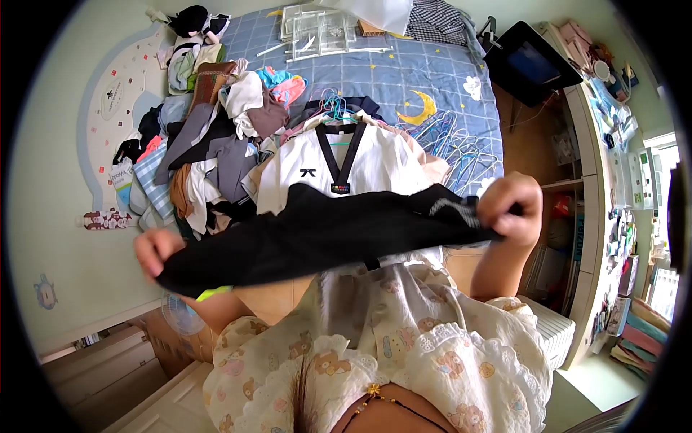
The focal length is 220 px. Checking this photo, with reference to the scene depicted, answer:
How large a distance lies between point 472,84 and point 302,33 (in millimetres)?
958

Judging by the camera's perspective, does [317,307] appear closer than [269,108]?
Yes

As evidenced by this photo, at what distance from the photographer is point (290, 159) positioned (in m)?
0.806

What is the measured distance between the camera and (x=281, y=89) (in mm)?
883

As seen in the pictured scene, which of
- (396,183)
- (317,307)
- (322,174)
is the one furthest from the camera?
(322,174)

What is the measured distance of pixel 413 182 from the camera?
2.537ft

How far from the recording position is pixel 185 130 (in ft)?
2.870

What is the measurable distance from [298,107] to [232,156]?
38.0cm

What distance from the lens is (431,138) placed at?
0.869m

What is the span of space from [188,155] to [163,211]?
0.349 meters

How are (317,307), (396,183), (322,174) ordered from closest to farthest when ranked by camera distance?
1. (317,307)
2. (396,183)
3. (322,174)

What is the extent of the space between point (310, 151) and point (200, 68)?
3.229 feet

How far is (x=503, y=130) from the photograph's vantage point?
1336mm

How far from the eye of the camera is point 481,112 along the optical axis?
2.819 feet

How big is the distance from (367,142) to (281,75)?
59.7 cm

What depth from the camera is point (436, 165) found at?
2.720 feet

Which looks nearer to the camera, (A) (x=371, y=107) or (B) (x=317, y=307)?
(B) (x=317, y=307)

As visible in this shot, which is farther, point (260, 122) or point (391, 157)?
point (260, 122)

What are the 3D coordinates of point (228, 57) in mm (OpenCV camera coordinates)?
(-736, -1004, 972)

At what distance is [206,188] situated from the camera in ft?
2.702

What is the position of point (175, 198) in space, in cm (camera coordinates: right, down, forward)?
(-82.2, -9.8, 83.3)

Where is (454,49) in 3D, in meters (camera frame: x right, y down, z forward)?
(0.599, -0.931, 0.844)

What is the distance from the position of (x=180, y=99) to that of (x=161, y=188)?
1.956 ft
